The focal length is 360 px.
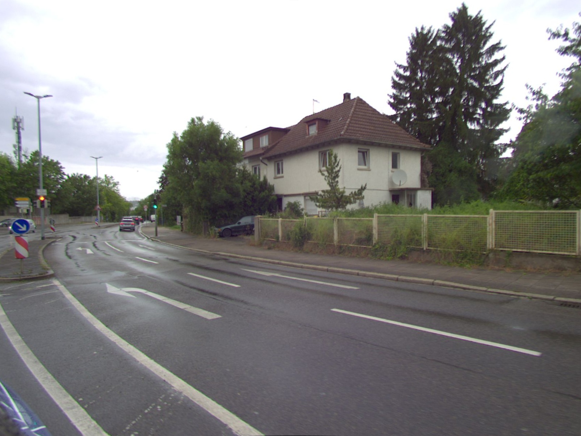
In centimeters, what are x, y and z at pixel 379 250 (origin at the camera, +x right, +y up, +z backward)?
(305, -107, -1235)

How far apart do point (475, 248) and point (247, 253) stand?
8499 millimetres

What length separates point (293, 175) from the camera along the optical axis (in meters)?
26.8

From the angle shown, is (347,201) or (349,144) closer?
(347,201)

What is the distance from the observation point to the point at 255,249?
645 inches

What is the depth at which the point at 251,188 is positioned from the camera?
27.3m

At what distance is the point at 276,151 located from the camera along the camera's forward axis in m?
27.6

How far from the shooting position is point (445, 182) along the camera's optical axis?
1265 inches

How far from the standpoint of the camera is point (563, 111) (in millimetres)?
9611

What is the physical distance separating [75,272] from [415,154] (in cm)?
2270

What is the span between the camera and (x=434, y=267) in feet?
30.2

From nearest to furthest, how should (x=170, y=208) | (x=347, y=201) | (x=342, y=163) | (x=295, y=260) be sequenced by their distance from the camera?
(x=295, y=260), (x=347, y=201), (x=342, y=163), (x=170, y=208)

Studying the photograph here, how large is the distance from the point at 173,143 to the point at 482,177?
27.1 m

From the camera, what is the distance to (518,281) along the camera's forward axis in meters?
7.45

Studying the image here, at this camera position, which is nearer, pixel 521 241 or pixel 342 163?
pixel 521 241

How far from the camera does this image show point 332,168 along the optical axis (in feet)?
64.0

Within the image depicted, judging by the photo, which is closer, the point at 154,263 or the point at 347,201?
the point at 154,263

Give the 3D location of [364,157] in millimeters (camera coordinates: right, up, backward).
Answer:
(4937, 3956, -24094)

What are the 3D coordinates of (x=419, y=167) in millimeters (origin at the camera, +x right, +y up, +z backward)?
(9463, 3598, -26403)

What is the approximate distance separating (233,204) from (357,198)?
962cm

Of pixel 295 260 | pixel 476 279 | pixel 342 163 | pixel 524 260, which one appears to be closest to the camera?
pixel 476 279

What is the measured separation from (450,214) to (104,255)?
544 inches

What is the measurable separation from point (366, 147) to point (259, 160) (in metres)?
11.3
